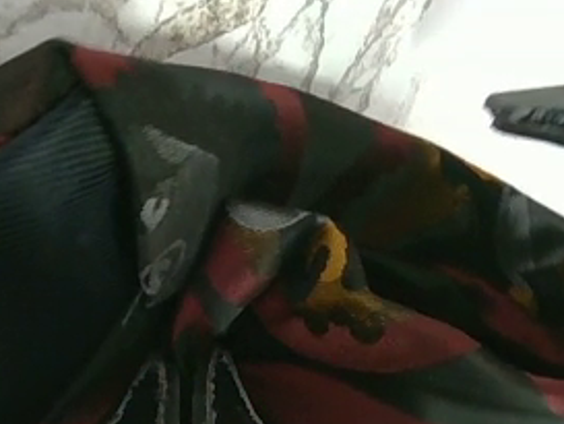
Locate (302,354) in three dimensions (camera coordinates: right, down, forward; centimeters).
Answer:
(0.3, 2.3, 13.2)

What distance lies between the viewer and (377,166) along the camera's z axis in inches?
5.74

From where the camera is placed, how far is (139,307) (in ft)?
0.41

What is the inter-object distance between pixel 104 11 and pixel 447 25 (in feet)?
0.28

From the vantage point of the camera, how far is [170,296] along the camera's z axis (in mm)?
131

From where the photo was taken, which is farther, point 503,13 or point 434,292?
point 503,13

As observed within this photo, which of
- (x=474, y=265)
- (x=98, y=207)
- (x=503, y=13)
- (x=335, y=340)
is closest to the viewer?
(x=98, y=207)

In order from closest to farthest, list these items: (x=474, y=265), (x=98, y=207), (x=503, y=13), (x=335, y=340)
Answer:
(x=98, y=207)
(x=335, y=340)
(x=474, y=265)
(x=503, y=13)

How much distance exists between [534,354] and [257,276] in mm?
52

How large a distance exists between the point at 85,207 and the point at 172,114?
0.02 metres

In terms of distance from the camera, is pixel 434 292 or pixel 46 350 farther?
pixel 434 292

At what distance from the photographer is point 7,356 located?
0.11 meters

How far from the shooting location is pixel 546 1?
0.19m

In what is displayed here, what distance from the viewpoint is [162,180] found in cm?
11.3

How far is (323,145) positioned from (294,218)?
0.01 meters

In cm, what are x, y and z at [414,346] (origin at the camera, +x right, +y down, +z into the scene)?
(2.0, 2.1, 12.7)

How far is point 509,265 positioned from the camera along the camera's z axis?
5.92 inches

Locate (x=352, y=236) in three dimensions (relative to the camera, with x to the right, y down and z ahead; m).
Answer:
(0.012, 0.005, 0.147)

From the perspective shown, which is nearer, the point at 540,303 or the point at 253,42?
the point at 253,42

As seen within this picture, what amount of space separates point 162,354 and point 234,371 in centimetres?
1.3

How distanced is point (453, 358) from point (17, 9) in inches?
3.14

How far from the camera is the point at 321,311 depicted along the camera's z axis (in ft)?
0.43

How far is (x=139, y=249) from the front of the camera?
0.12 meters
